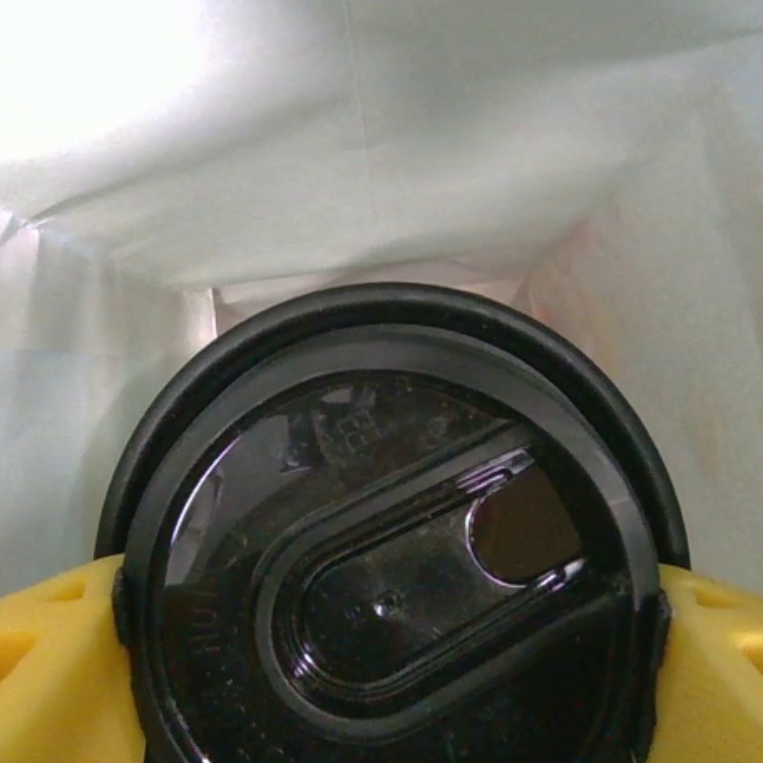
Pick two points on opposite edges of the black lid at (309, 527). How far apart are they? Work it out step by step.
Actual span ≈ 7.3 cm
Opposite edges: (102, 527), (651, 527)
Apparent span = 651 - 102 = 549 px
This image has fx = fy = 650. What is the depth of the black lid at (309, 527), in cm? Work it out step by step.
Distance = focal length * actual span / apparent span = 650 * 7.3 / 549 = 8.6 cm
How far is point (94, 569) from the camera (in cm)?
8.7
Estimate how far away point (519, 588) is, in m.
0.083
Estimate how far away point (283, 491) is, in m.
0.083
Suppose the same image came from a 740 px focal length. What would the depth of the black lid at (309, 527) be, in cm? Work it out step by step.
Distance = focal length * actual span / apparent span = 740 * 7.3 / 549 = 9.8 cm
